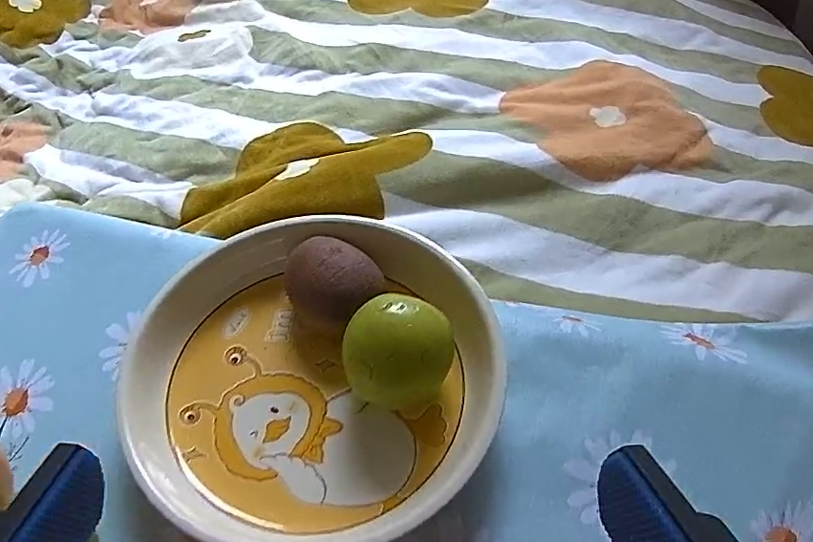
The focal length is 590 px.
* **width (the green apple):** 52 mm.
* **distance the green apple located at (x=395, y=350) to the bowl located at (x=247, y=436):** 94 mm.
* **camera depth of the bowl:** 297 mm.
